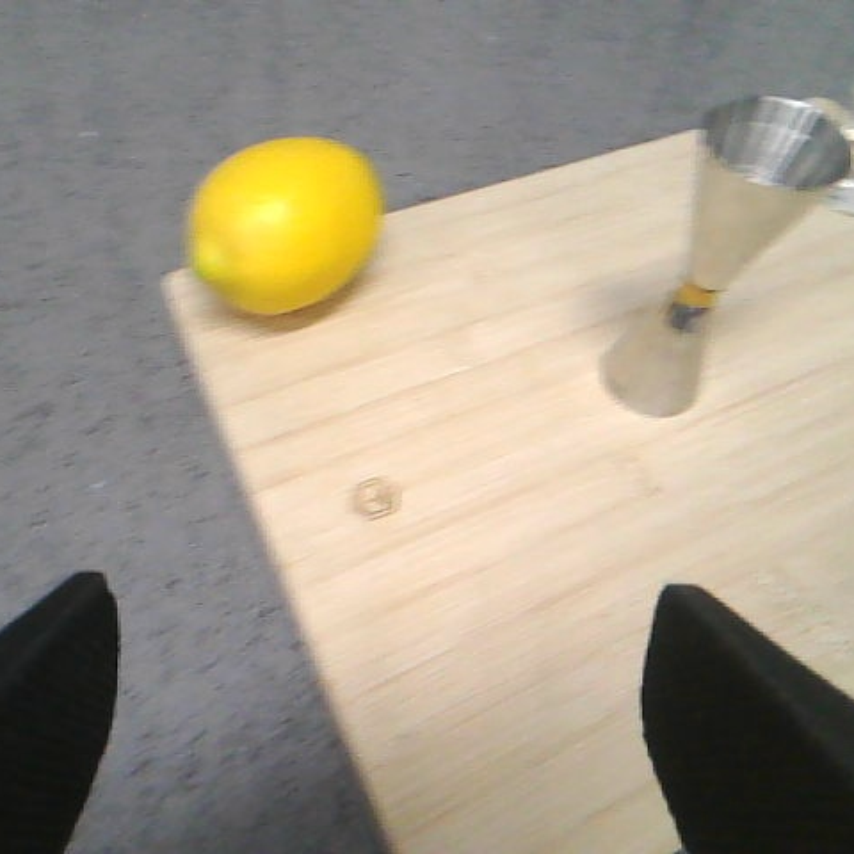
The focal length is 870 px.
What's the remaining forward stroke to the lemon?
224 millimetres
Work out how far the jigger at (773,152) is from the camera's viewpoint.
285 millimetres
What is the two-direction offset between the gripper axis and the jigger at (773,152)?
127 millimetres right / 44 millimetres up
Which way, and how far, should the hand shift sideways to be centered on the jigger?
127 millimetres right
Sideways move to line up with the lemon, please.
33 millimetres left
